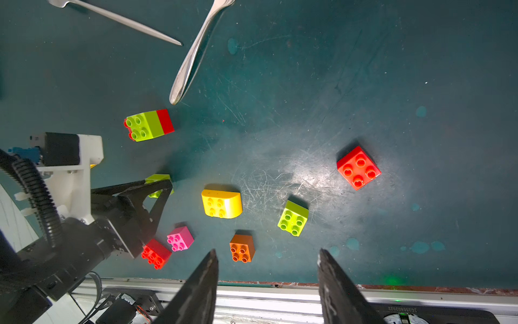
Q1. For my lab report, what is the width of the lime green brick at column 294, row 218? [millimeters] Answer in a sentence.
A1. The real-world width of the lime green brick at column 294, row 218 is close to 31 mm.

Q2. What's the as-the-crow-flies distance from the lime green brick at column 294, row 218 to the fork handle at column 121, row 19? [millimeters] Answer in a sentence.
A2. The Euclidean distance from the lime green brick at column 294, row 218 to the fork handle at column 121, row 19 measures 332 mm.

